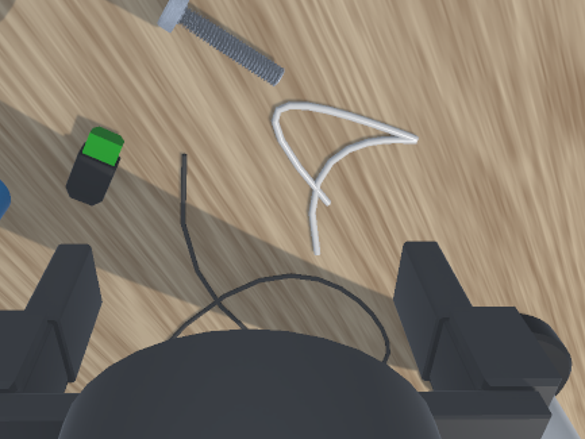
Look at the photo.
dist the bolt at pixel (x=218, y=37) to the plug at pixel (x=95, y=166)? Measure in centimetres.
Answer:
9.0 cm
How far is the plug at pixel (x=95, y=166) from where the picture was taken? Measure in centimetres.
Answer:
24.8 cm
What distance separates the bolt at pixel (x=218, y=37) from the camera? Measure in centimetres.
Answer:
22.2 cm
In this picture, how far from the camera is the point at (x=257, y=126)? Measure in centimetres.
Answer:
26.3 cm
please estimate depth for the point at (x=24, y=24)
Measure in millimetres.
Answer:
222 mm
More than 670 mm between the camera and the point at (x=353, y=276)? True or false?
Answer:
false
